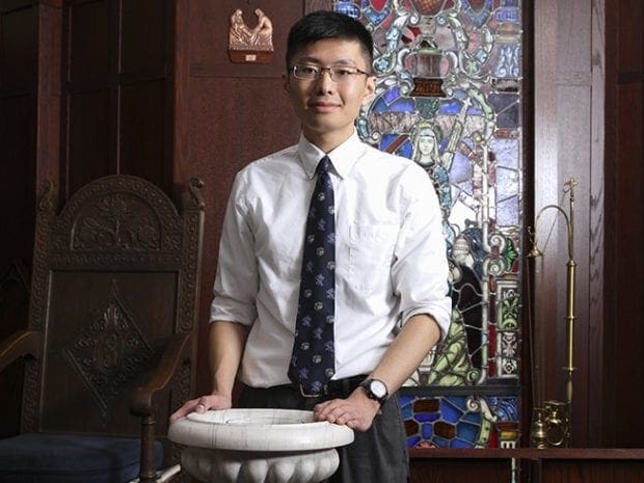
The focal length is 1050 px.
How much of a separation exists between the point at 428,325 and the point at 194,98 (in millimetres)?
1860

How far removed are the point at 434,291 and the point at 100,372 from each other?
1662 mm

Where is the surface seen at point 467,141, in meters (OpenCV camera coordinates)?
(0.48, -0.33, 3.43)

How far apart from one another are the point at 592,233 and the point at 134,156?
1569mm

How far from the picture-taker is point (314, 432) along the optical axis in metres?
1.48

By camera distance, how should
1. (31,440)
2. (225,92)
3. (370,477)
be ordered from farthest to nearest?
1. (225,92)
2. (31,440)
3. (370,477)

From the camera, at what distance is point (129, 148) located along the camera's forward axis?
360cm

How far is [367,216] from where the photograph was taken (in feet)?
5.98

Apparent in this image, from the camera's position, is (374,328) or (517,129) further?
(517,129)

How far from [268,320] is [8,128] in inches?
94.5

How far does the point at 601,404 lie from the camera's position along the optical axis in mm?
3472

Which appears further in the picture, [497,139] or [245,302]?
[497,139]

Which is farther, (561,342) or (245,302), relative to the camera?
(561,342)

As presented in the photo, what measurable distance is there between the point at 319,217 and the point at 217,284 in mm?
256

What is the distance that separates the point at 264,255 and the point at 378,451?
395 millimetres

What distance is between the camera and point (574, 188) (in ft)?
11.5

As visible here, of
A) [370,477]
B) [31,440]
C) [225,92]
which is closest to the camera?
[370,477]

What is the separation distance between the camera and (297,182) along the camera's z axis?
1.89 m

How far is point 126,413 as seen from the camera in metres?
3.09

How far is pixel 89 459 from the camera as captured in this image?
8.68 feet

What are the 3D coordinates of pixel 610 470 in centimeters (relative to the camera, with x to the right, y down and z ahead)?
(76, 60, 277)

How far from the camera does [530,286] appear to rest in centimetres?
341

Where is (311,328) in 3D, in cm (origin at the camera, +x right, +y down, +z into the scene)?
(-2, 15, 175)
